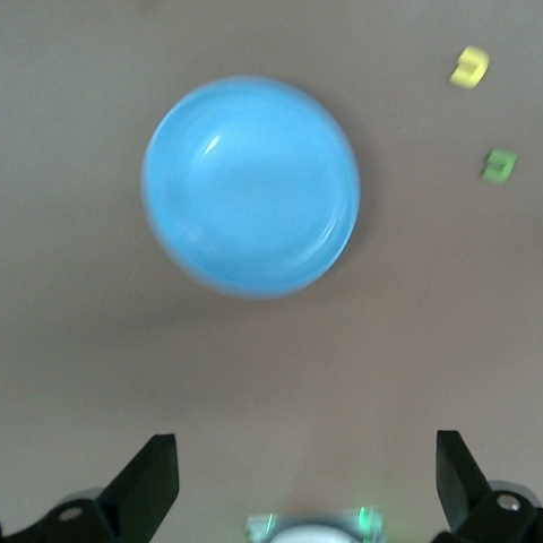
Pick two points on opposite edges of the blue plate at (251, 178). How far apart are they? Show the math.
True size ≈ 19.5 cm
Edge pixels: (160, 125), (343, 247)
Size in pixels = √((343 − 160)² + (247 − 125)²) = 220 px
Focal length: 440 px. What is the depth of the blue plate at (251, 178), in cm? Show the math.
Distance from the camera = focal length × true size ÷ size in pixels = 440 × 19.5 ÷ 220 = 39.0 cm
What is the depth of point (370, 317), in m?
0.475
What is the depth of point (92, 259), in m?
0.462
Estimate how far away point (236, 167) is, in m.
0.410
